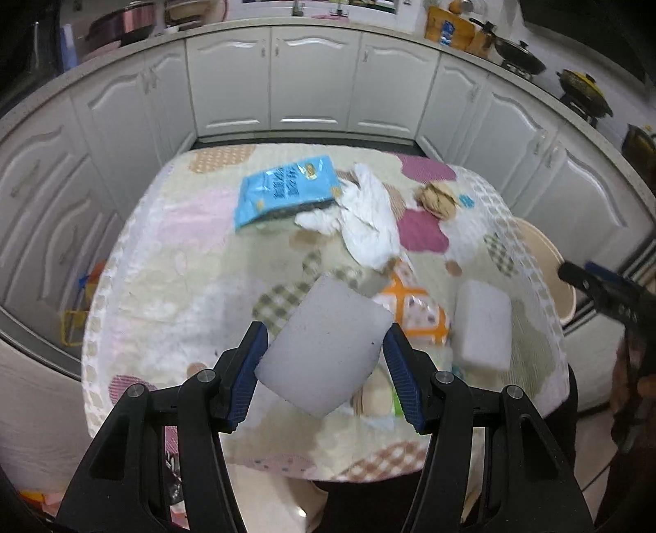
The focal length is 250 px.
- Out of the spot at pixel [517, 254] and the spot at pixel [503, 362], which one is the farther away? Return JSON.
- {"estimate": "spot at pixel [517, 254]"}
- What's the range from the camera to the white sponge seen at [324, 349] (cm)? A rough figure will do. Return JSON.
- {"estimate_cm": 10}
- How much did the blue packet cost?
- I can't tell the packet's price from the photo.
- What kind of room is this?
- It looks like a kitchen, with pale cabinets and pans around the counter.
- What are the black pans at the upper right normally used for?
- Cooking food
